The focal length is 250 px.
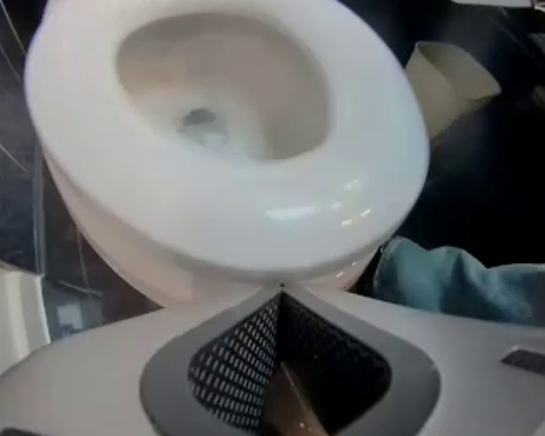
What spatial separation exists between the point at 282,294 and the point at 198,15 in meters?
0.396

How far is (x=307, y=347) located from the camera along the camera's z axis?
0.100 meters

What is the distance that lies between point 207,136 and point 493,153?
79.0 centimetres

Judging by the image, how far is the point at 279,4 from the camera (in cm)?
27.2

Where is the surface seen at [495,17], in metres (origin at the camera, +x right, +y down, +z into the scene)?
(0.611, -0.497, 0.399)

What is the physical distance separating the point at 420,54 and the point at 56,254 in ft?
3.183

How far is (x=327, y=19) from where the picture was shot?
262 mm

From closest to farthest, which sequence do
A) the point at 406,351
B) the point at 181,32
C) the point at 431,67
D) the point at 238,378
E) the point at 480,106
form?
the point at 406,351, the point at 238,378, the point at 181,32, the point at 431,67, the point at 480,106

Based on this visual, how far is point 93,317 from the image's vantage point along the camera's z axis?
47.9 cm

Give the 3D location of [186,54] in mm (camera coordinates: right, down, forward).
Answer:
(-148, -268, 354)

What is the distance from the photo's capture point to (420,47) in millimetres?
491

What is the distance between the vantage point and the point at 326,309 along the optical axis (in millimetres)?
92

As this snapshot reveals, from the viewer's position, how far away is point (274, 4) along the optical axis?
27.3cm

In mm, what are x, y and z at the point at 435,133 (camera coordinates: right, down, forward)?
(442, -210, 582)

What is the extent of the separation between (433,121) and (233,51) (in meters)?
0.517

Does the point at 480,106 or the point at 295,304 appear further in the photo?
the point at 480,106

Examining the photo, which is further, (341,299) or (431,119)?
(431,119)

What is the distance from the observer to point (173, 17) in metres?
0.279

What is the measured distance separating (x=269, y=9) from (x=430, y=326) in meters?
0.389

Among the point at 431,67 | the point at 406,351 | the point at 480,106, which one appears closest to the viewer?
the point at 406,351

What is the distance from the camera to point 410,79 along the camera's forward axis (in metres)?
0.517

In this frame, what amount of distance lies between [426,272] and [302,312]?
0.421m
